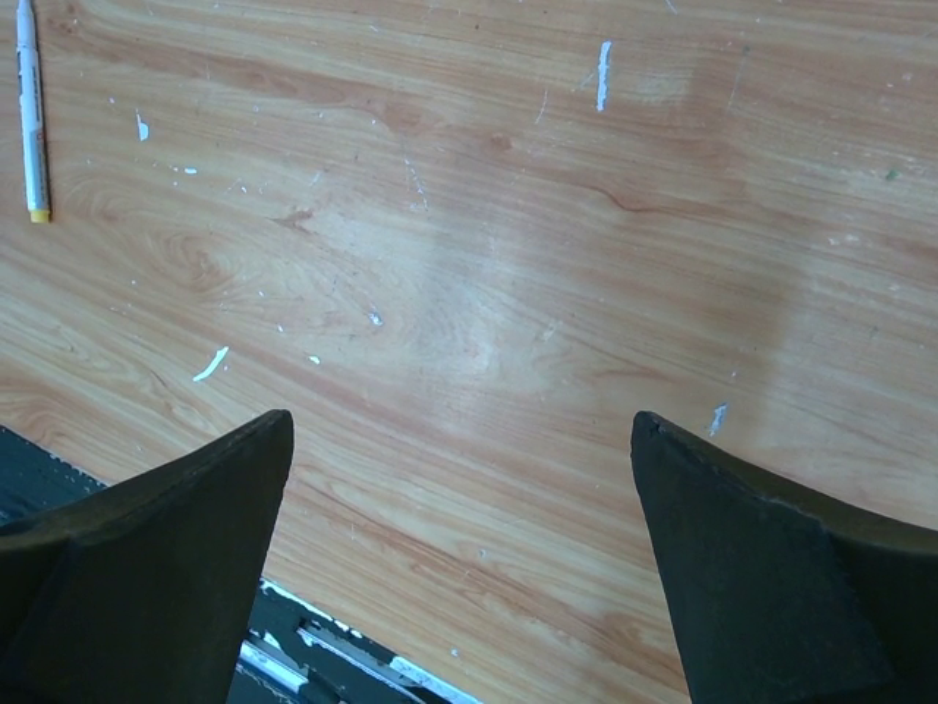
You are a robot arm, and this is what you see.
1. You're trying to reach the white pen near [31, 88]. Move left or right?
left
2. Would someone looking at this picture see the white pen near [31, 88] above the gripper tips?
yes
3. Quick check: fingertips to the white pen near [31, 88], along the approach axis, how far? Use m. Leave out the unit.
0.255
